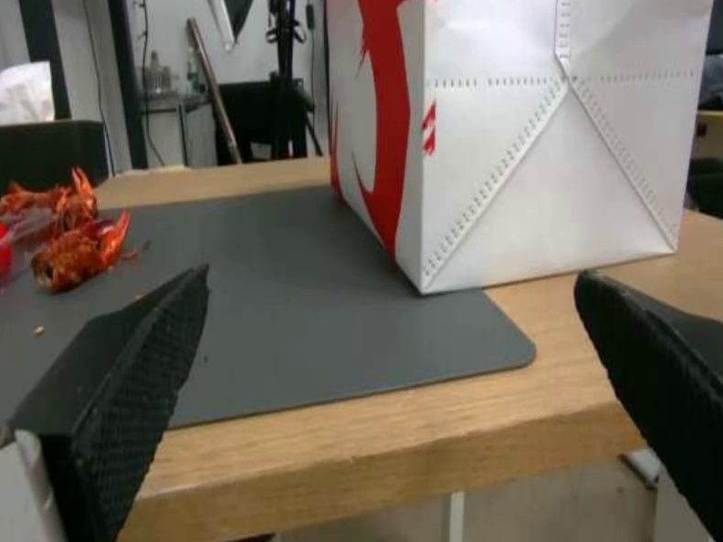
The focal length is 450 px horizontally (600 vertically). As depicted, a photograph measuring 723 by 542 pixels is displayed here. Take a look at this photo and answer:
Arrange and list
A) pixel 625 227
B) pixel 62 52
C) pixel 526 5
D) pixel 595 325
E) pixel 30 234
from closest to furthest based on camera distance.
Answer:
1. pixel 595 325
2. pixel 526 5
3. pixel 625 227
4. pixel 30 234
5. pixel 62 52

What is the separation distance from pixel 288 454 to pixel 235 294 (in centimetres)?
14.4

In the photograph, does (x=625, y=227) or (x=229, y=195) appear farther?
(x=229, y=195)

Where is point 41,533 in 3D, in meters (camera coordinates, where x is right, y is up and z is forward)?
(-0.044, -0.027, 0.060)

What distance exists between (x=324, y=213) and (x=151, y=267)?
0.169 metres

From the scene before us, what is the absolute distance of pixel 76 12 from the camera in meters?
0.994

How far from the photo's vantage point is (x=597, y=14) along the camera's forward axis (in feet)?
0.854

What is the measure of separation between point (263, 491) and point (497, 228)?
18.2cm

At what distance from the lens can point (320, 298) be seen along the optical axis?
278mm

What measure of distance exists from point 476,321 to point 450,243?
4.3 centimetres

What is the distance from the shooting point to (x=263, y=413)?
0.188m

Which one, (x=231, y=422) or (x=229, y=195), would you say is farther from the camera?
(x=229, y=195)

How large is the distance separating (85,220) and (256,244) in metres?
0.182

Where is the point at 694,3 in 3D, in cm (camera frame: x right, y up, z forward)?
(20.7, 12.5, 27.5)

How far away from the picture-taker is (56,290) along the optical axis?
0.320 meters

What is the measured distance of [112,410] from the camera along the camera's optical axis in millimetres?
76

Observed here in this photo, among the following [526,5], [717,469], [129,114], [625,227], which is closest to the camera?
[717,469]

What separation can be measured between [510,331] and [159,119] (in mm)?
1860

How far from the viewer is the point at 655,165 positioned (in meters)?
0.293

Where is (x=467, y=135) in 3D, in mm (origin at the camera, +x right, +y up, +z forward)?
(61, 58, 255)

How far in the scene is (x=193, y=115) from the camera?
2.228 m

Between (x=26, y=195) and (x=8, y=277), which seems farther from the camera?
(x=26, y=195)

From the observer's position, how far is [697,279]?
0.896 ft
